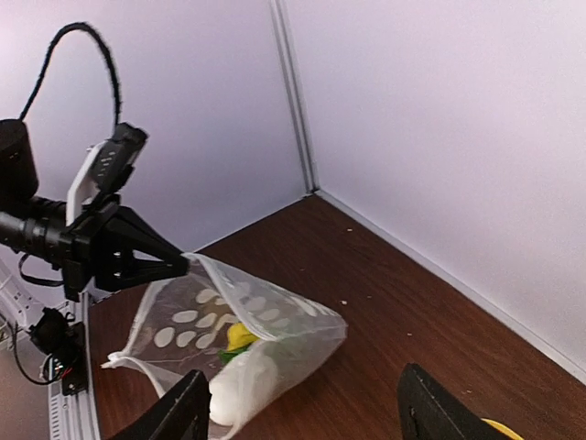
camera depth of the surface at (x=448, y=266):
0.571 m
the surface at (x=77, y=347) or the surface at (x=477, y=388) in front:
the surface at (x=477, y=388)
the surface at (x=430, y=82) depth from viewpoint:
0.431 m
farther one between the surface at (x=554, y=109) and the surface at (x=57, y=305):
the surface at (x=57, y=305)
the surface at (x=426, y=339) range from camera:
0.461 m
